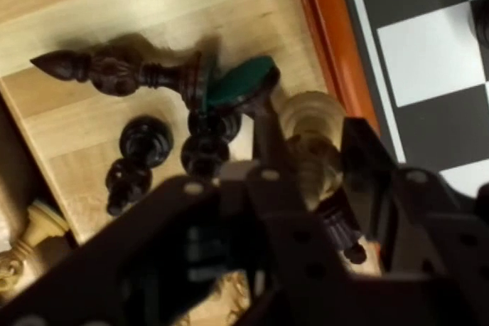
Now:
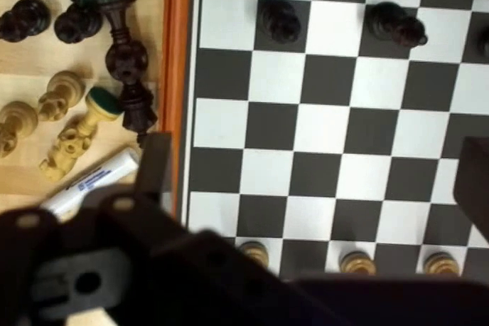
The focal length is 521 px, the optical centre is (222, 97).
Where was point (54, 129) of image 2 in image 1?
hidden
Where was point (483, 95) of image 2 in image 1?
out of view
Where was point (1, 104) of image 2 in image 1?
hidden
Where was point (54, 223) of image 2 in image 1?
on the gripper
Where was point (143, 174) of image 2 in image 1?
on the gripper
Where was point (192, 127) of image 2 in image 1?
hidden
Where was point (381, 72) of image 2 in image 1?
out of view
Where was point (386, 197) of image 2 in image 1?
out of view
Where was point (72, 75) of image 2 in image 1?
hidden
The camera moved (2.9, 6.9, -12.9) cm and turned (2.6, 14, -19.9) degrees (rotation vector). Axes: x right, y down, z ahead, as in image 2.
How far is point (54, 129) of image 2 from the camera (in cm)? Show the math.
In image 1: hidden, so can't triangulate
Depth by eye ≈ 41.9 cm
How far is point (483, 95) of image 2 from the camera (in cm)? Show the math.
In image 1: out of view, so can't triangulate
Depth by eye ≈ 40.0 cm
